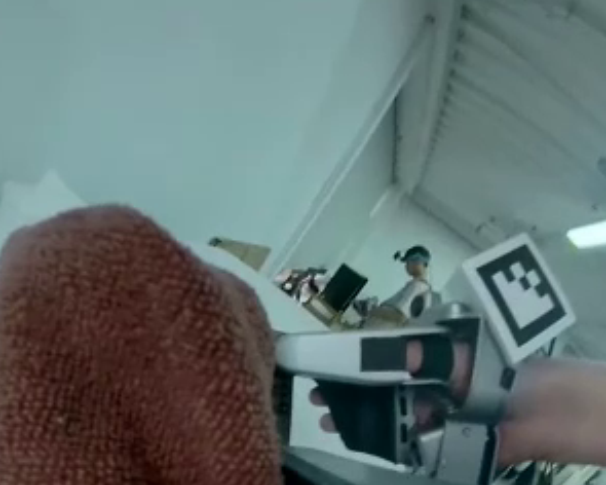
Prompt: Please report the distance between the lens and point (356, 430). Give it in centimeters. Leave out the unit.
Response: 21.4

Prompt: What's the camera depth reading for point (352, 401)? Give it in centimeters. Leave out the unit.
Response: 21.5

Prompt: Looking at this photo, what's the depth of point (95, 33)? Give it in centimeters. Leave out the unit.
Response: 38.9

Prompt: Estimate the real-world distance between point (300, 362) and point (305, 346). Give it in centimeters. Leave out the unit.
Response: 1.0

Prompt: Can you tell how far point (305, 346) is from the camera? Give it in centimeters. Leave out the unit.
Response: 18.2

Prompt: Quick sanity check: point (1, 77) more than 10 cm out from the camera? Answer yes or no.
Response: Yes.

